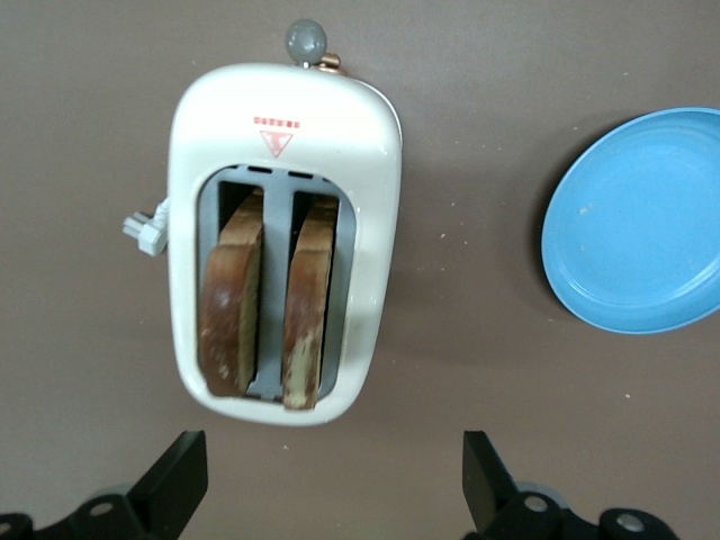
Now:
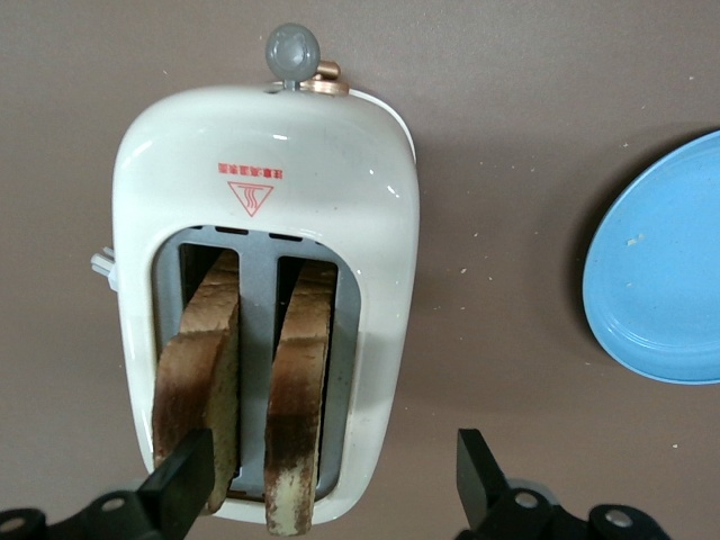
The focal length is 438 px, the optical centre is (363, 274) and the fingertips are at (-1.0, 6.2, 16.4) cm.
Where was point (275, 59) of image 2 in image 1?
[293, 45]
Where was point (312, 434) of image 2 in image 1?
[319, 313]
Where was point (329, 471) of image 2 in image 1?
[328, 376]
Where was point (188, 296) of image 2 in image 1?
[222, 225]
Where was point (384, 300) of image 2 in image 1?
[374, 224]
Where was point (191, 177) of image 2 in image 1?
[233, 126]
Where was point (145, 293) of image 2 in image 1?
[191, 218]
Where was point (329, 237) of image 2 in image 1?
[333, 174]
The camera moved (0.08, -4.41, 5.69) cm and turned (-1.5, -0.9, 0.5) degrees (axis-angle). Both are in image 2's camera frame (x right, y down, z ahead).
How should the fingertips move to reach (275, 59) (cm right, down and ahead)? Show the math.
In image 1: (293, 45)
Lens distortion: small
Corrected for the turn = (293, 45) rotated by (1.5, 0.9, -0.5) degrees = (297, 31)
Disparity in y = 31 - 59 = -28 px
Pixels from centre = 31 - 274 = -243 px
Depth = (focal length · move down - pixels from centre · move ahead) / disparity = (438 · (-4.41) - (-243) · 5.69) / (-28) = (-1931.58 - (-1382.67)) / (-28) = -548.91 / (-28) = 19.6 cm
Right of the camera ≈ -4.0 cm
Down from the camera ≈ -9.8 cm
Offset = (right, down, depth) - fingertips = (-4.0, -9.8, 19.6) - (-1.0, 6.2, 16.4) = (-3.0, -16.0, 3.2) cm
Would closing now pinch that exact spot? no
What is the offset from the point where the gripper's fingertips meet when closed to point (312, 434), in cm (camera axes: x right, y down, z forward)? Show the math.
In image 1: (319, 313)
Lens distortion: small
Corrected for the turn = (319, 313) rotated by (1.5, 0.9, -0.5) degrees = (326, 302)
Disparity in y = 302 - 434 = -132 px
Pixels from centre = 302 - 274 = 28 px
Depth = (focal length · move down - pixels from centre · move ahead) / disparity = (438 · (-4.41) - 28 · 5.69) / (-132) = (-1931.58 - 159.32) / (-132) = -2090.9 / (-132) = 15.8 cm
Right of the camera = (x - centre x) · depth / focal length = (312 - 363) · 15.8 / 438 = -1.8 cm
Down from the camera = (y - centre y) · depth / focal length = (434 - 274) · 15.8 / 438 = 5.8 cm
Offset = (right, down, depth) - fingertips = (-1.8, 5.8, 15.8) - (-1.0, 6.2, 16.4) = (-0.8, -0.4, -0.6) cm
Would closing now pinch that exact spot? yes
